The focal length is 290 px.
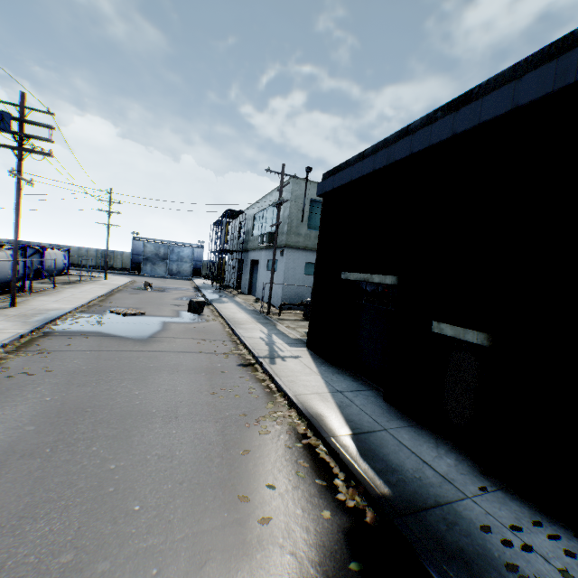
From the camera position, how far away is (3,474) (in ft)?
13.6

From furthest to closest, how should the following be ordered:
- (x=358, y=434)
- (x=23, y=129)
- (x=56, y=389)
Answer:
(x=23, y=129)
(x=56, y=389)
(x=358, y=434)

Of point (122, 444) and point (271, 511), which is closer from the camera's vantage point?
point (271, 511)

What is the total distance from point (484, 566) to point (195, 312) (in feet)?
55.7

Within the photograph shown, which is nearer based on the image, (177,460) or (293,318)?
(177,460)

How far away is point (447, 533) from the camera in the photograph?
146 inches

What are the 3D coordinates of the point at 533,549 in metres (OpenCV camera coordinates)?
(3.05, 3.25, 3.61)

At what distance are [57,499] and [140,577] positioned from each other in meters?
1.74

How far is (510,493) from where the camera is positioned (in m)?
4.57

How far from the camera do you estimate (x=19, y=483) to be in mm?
4020

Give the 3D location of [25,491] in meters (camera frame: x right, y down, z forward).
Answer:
(-3.55, 2.73, 3.90)

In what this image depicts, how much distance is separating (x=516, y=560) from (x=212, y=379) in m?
6.91

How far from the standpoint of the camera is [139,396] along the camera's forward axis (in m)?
6.88

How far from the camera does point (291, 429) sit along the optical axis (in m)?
6.12

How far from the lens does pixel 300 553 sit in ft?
11.3

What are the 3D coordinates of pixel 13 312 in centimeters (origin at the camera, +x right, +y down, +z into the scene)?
(-1233, 103, 1291)

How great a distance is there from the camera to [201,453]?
199 inches

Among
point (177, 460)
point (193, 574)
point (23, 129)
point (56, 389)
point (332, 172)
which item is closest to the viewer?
point (193, 574)

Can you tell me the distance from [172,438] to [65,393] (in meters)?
3.24

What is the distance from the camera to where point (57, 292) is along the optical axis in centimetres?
1980

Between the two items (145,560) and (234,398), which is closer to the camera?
(145,560)

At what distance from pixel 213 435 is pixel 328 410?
103 inches

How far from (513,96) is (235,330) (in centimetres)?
1246
